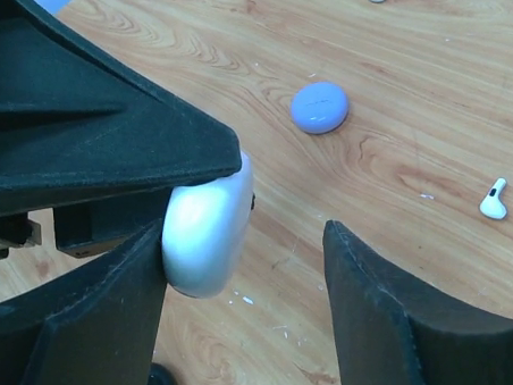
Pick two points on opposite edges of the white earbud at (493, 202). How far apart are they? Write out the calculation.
Actual size ~ 2.4 cm
Opposite edges: (493, 184), (493, 218)
Size in pixels = 218 - 184 = 34 px
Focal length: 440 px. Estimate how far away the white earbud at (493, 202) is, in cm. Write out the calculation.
Depth = focal length * actual size / size in pixels = 440 * 2.4 / 34 = 31.1 cm
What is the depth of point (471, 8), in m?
0.41
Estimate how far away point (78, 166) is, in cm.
11.8
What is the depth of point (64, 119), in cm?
12.1
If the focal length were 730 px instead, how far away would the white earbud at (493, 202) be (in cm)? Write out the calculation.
Depth = focal length * actual size / size in pixels = 730 * 2.4 / 34 = 51.5 cm
